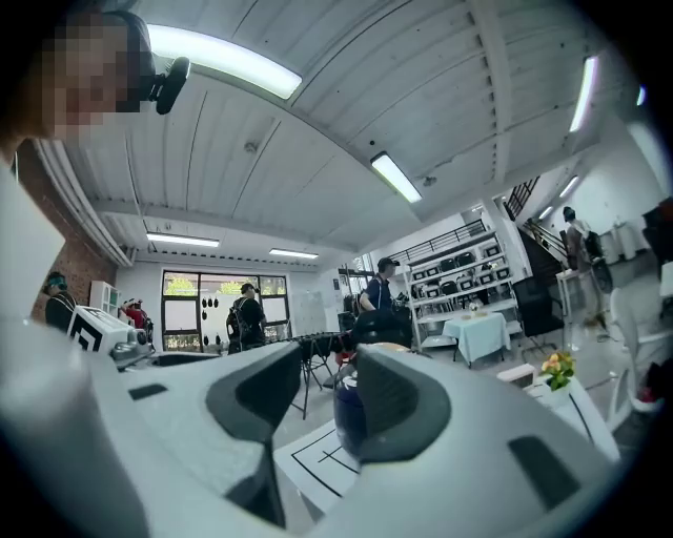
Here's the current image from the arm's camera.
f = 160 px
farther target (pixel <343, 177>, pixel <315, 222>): Pixel <315, 222>
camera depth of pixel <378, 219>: 10 ft
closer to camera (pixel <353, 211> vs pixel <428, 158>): Pixel <428, 158>
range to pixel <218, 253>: 11 ft
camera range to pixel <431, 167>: 6 ft
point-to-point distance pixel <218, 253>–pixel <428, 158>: 15 ft
